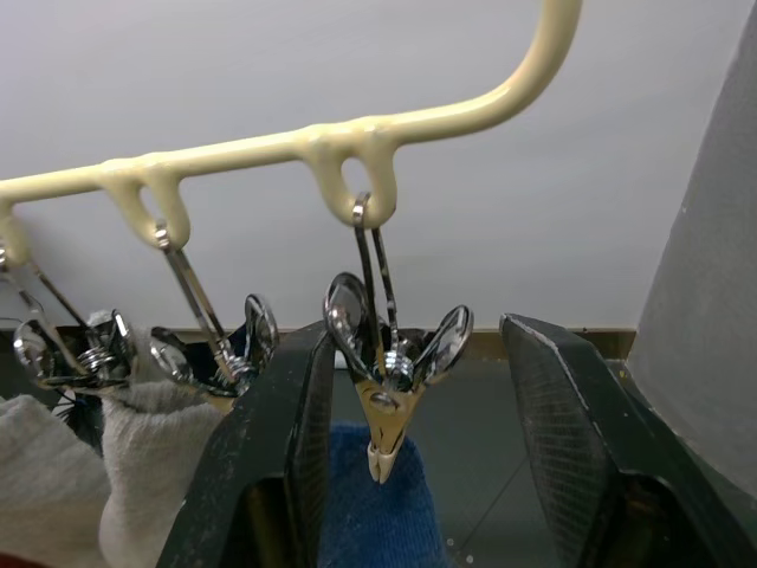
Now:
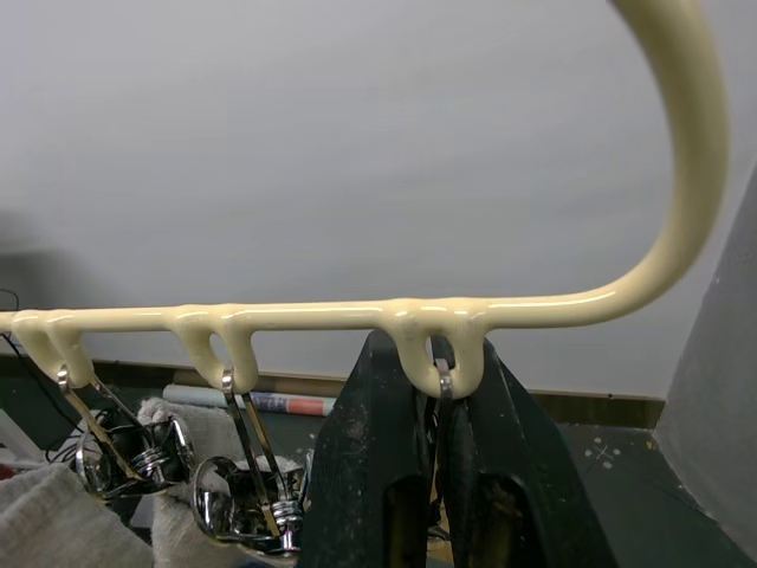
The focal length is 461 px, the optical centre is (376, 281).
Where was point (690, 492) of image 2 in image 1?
[659, 414]
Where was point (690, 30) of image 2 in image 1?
out of view
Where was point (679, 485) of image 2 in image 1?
[649, 408]
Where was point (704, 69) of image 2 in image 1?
out of view
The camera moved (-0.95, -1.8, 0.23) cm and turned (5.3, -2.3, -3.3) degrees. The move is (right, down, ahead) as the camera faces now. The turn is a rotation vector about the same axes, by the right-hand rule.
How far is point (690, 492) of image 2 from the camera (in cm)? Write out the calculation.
Same point in image 1: (659, 414)
Lens distortion: small
With the camera's turn undone = (659, 414) rotated by (-5.3, 2.3, 3.3) degrees = (685, 484)
Shift in y = 484 − 492 = -8 px, too small to triangulate
Estimated depth ≈ 88.2 cm
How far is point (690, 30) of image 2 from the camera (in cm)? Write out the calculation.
Same point in image 1: out of view, so can't triangulate
Estimated depth ≈ 4.9 cm
